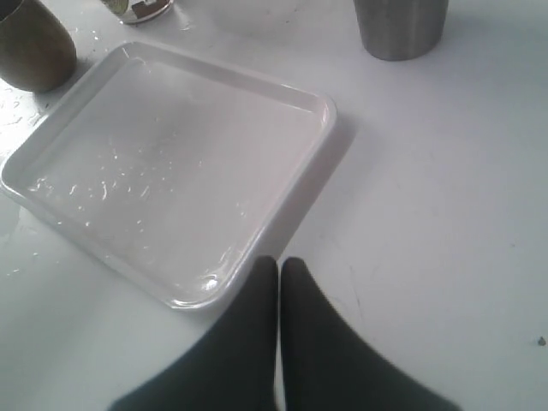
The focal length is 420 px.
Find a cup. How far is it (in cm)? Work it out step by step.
Location: (398, 29)
Opposite edges: (360, 30), (442, 30)
Apparent size = 442 − 360 = 82 px
Actual size ≈ 5.9 cm
Distance = focal length × actual size / apparent size = 420 × 5.9 / 82 = 30.2 cm
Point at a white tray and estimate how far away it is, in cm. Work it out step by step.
Location: (168, 164)
Opposite edges: (106, 264), (234, 67)
Apparent size = √((234 − 106)² + (264 − 67)²) = 235 px
Actual size ≈ 18.2 cm
Distance = focal length × actual size / apparent size = 420 × 18.2 / 235 = 32.5 cm
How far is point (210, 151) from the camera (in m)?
0.322
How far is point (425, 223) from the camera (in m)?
0.251
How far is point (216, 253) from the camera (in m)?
0.274
